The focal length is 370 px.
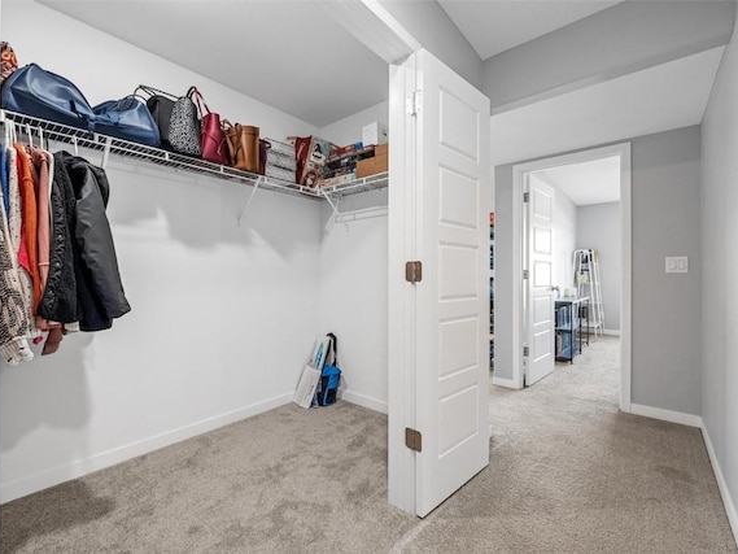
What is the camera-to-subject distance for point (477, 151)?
199 cm

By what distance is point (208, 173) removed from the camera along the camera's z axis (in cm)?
247

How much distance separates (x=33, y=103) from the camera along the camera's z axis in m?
1.56

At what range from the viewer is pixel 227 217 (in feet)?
8.67

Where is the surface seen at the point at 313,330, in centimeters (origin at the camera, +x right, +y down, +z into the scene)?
(-49, 47, 328)

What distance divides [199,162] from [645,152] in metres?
3.33

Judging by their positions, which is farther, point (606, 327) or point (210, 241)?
point (606, 327)

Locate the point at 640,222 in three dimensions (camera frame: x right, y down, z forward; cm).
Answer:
(220, -44, 293)

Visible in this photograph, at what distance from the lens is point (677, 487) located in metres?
1.85

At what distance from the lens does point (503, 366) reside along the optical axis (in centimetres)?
362

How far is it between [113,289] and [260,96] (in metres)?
1.86

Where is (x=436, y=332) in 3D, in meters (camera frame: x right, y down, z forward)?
(0.31, 0.26, 1.68)

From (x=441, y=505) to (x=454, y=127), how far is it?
1813 mm

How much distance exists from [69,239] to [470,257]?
1795 mm

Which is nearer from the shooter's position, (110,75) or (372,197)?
(110,75)

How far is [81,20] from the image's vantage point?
200cm

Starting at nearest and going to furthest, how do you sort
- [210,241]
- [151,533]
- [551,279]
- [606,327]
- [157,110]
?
[151,533] → [157,110] → [210,241] → [551,279] → [606,327]

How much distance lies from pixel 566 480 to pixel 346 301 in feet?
6.35

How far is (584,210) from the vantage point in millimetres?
7039

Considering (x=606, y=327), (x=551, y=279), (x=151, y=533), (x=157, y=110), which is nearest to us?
(x=151, y=533)

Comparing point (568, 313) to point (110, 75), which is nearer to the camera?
point (110, 75)

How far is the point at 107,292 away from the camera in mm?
1617

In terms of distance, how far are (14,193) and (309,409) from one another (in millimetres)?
2210
